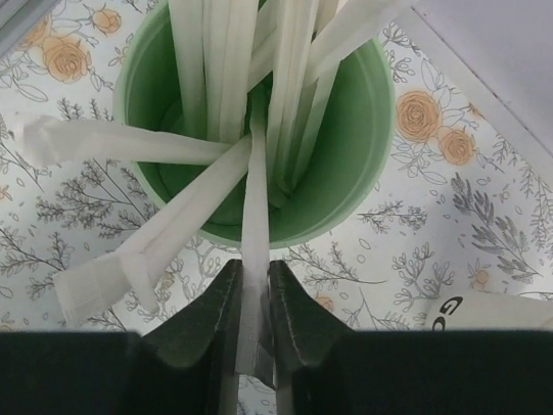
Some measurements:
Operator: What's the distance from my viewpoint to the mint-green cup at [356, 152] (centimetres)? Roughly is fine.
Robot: 19
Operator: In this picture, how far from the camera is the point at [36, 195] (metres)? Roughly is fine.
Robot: 0.29
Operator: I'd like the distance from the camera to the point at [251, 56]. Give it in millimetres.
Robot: 168
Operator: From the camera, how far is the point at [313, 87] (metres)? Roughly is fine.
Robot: 0.16
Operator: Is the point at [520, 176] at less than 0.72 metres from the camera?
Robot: yes
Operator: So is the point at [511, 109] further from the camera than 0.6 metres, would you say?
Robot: no
